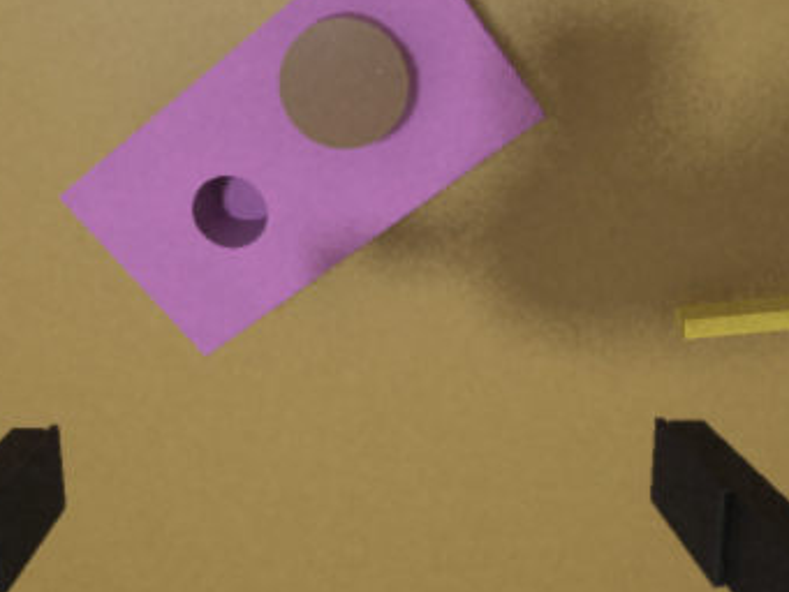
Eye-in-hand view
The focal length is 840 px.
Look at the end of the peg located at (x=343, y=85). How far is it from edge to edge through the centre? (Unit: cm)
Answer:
4 centimetres.
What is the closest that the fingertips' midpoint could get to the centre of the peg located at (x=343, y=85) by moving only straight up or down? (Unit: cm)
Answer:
4 centimetres.
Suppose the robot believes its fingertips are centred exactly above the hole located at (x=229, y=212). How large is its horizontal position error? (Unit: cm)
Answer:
5 centimetres.
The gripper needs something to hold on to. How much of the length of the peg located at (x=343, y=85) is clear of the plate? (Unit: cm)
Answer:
2 centimetres.
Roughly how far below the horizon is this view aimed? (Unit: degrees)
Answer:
66 degrees.
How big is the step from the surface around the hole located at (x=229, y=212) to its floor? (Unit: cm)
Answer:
3 centimetres.
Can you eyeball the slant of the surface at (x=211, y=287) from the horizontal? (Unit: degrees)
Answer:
0 degrees.
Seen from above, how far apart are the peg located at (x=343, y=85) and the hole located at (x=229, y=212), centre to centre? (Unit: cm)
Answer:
6 centimetres.
